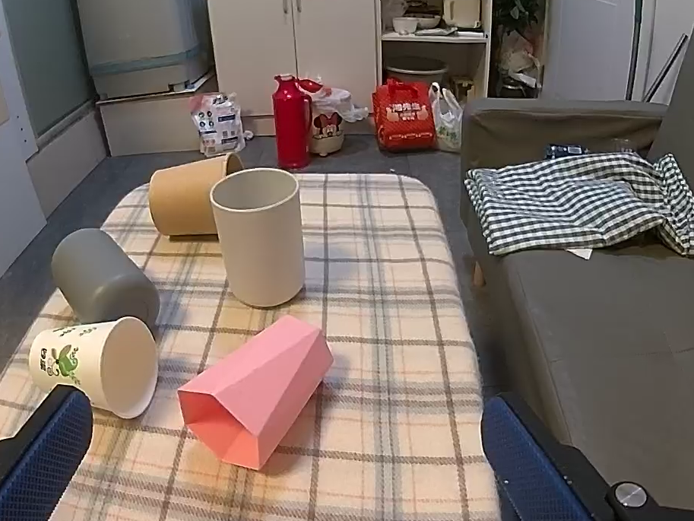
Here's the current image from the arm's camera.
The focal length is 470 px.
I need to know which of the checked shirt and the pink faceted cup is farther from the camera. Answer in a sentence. It's the checked shirt.
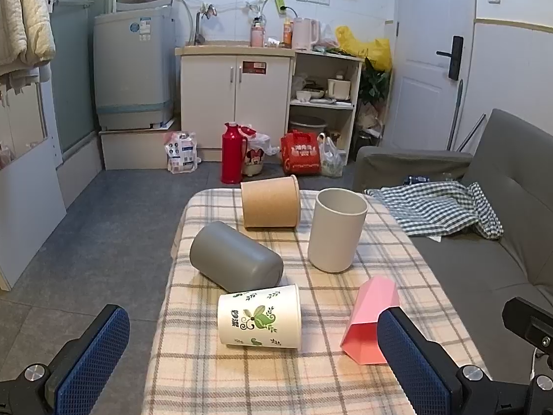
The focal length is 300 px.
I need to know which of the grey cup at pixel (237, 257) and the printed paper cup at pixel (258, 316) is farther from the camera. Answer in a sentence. It's the grey cup.
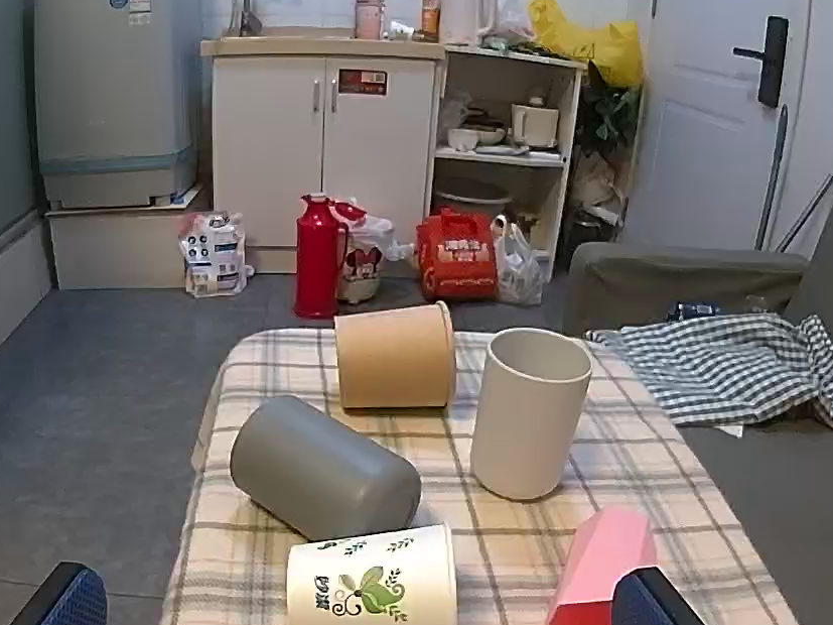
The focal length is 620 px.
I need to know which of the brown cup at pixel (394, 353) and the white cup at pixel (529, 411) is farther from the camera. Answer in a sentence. It's the brown cup.
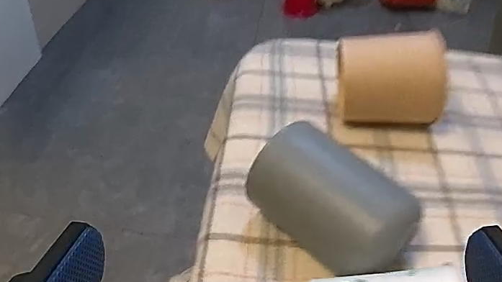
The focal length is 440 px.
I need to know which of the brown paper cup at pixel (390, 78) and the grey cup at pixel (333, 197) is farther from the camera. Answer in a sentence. It's the brown paper cup.
